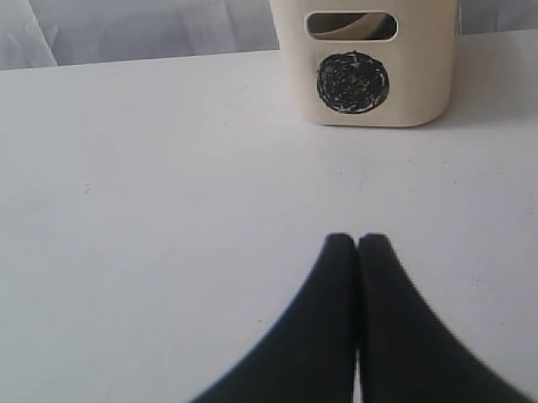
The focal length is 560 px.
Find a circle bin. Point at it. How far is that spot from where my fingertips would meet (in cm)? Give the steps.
Where the fingertips would meet: pixel (356, 274), depth ≈ 12.0 cm
Circle bin: pixel (392, 82), depth ≈ 49.2 cm
Forward = object depth - fingertip depth = 49.2 - 12.0 = 37.2 cm
Right of the fingertips ≈ 3.7 cm
Down from the fingertips ≈ -6.9 cm
Straight-line distance = √(forward² + right² + down²) = √(37.2² + 3.7² + (-6.9)²) = 38.0 cm
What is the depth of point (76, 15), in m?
0.78
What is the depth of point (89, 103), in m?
0.64
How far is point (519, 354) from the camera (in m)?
0.31
